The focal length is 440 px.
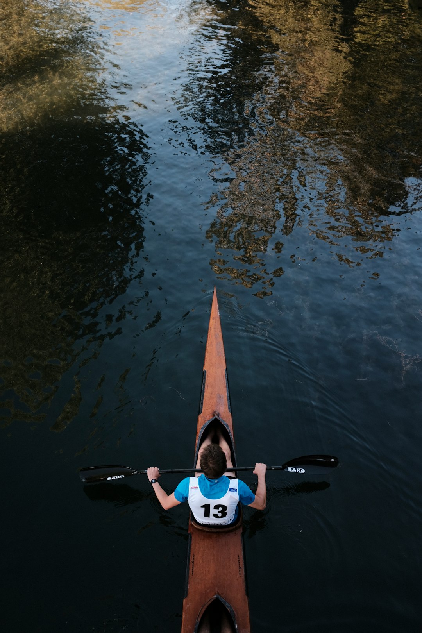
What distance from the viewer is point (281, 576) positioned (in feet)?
17.5

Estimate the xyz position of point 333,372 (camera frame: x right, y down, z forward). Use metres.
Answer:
(2.16, 0.99, 7.82)

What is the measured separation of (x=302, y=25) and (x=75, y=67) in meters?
12.2

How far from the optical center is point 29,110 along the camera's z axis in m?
15.3

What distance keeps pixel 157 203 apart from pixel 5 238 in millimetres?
3925

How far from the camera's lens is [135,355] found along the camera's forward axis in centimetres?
808

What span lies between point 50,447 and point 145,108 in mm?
13556

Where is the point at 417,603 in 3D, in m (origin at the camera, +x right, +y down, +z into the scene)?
(2.38, 3.32, 5.13)

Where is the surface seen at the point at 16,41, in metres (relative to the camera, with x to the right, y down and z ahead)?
(-8.83, -12.50, 20.17)

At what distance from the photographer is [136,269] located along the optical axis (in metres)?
10.0

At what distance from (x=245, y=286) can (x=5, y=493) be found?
5.83 meters

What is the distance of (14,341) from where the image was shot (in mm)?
8164

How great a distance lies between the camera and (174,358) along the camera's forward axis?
803 centimetres

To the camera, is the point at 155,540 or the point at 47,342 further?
the point at 47,342

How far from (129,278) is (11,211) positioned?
4087 millimetres

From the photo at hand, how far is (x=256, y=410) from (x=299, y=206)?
263 inches

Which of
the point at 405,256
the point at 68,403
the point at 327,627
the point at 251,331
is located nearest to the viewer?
the point at 327,627

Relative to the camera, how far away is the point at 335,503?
6.13m

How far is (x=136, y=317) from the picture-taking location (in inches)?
349

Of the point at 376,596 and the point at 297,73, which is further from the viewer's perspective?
the point at 297,73

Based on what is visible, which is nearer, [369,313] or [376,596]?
[376,596]

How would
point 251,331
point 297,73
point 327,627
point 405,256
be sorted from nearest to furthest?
point 327,627
point 251,331
point 405,256
point 297,73

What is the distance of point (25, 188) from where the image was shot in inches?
475
